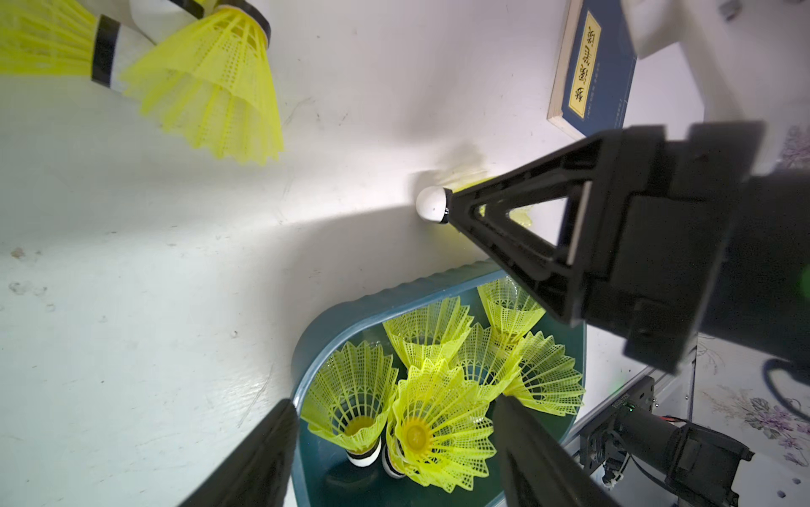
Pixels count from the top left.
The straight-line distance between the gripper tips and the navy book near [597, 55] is 15.0 inches.
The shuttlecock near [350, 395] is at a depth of 7.6 inches.
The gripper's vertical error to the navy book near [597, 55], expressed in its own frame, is 4.9 inches up.
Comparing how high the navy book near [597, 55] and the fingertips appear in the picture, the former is higher.
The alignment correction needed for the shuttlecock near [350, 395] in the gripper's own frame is 1.3 inches left and 3.2 inches down.
